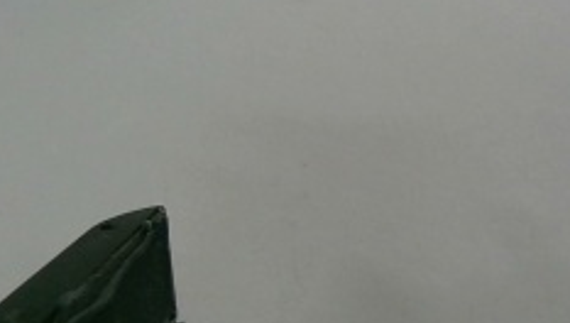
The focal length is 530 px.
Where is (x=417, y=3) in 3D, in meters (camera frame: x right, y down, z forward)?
(0.055, -0.066, 0.222)

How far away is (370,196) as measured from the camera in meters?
0.163

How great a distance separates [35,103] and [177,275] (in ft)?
0.301

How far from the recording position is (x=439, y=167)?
0.167 metres

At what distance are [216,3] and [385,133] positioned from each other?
98mm

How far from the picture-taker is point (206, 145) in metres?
0.182

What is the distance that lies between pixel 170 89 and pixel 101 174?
1.62 inches

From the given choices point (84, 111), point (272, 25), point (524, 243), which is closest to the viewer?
point (524, 243)

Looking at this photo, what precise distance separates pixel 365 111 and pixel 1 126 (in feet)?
0.411

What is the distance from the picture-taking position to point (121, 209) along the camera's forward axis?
0.555ft

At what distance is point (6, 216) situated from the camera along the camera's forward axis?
172 mm

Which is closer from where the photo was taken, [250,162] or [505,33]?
[250,162]

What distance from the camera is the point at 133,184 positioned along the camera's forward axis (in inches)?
6.87

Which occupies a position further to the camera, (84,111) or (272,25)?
(272,25)

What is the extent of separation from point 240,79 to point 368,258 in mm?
86

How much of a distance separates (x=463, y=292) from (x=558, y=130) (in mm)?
72

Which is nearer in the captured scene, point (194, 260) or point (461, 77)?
point (194, 260)

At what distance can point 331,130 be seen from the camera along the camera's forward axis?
18.1 centimetres

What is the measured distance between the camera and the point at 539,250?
0.145 meters

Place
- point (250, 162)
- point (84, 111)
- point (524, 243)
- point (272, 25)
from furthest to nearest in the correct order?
point (272, 25), point (84, 111), point (250, 162), point (524, 243)

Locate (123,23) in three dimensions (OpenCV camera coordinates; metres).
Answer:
(-0.064, -0.055, 0.227)

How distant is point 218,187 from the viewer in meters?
0.171

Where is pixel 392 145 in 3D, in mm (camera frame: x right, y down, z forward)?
(36, -5, 175)
